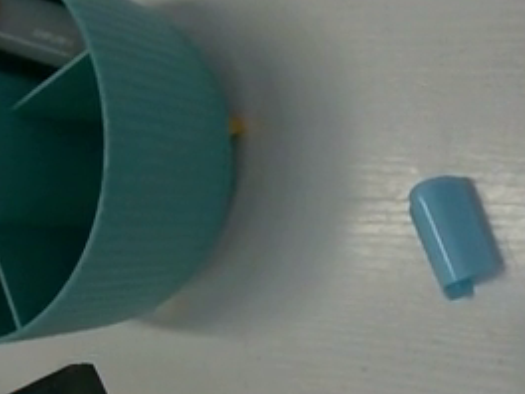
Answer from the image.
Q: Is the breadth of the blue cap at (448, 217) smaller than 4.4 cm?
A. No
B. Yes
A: B
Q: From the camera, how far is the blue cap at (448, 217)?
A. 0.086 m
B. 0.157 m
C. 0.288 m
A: C
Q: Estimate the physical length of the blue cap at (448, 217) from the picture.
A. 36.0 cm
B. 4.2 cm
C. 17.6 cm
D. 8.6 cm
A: B
